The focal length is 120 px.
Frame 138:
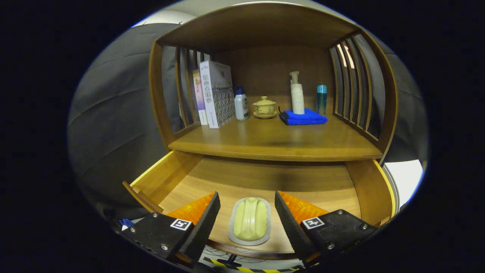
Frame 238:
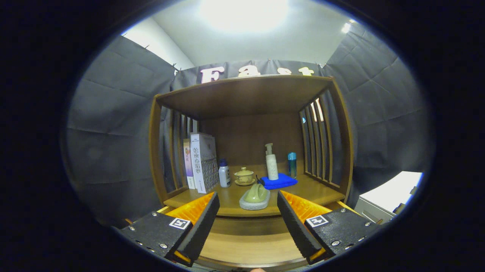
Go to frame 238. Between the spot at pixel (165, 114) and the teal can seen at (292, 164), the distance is 106 cm.
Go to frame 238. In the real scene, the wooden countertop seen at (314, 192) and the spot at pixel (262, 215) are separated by 19 cm, point to point.
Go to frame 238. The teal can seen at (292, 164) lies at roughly 48 cm from the camera.
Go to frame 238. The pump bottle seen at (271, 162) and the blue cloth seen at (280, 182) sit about 11 cm from each other.
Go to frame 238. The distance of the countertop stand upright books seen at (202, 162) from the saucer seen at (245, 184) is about 19 cm.
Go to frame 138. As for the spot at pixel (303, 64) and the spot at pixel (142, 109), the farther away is the spot at pixel (142, 109).
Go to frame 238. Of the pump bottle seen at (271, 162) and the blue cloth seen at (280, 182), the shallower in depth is the blue cloth.
